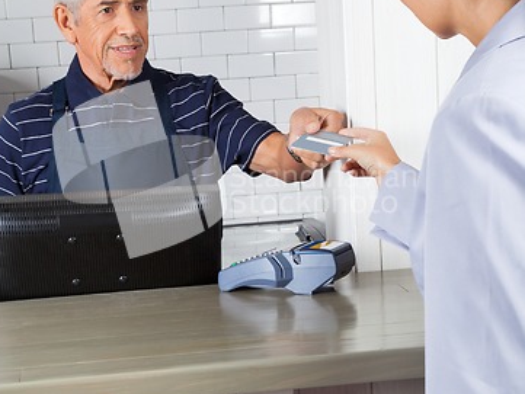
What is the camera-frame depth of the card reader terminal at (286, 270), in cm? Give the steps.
Opposite edges: (219, 289), (355, 257)
True size parallel to the image plane ≈ 22.2 cm
Apparent size = √((355 − 219)² + (289 − 257)²) = 140 px
Focal length ≈ 910 px
Depth = focal length × true size ÷ apparent size = 910 × 22.2 ÷ 140 = 144.3 cm
